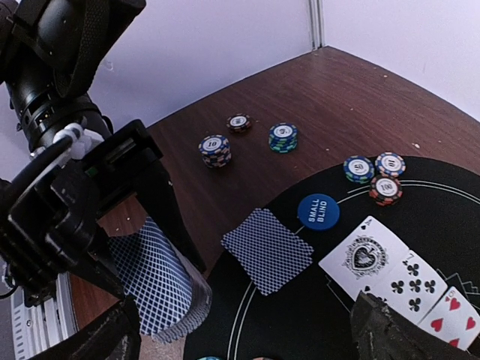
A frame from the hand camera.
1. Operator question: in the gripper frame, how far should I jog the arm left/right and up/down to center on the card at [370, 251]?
right 0.130 m, down 0.078 m
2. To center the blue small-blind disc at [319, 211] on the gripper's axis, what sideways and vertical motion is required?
right 0.083 m, down 0.059 m
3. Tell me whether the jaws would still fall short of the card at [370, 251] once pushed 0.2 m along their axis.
no
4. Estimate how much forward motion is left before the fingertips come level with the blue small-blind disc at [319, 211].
0.177 m
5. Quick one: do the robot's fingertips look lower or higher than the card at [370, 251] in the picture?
lower
